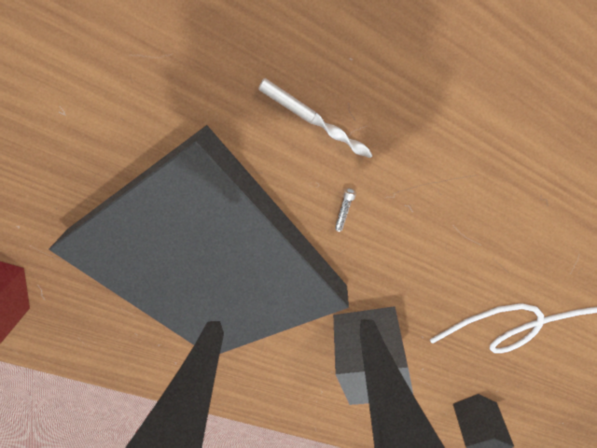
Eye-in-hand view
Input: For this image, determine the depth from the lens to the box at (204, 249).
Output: Maybe 0.203 m.
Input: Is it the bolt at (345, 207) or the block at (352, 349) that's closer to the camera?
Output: The bolt is nearer.
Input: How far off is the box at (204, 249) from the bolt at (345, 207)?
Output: Estimated: 0.090 m.
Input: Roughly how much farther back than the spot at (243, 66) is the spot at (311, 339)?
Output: Approximately 0.142 m.
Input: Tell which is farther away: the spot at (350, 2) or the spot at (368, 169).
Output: The spot at (368, 169), by depth.
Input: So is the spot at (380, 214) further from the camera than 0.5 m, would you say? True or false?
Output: False.
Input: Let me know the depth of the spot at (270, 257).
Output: Close to 0.204 m.
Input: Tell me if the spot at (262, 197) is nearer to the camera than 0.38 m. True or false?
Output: True.
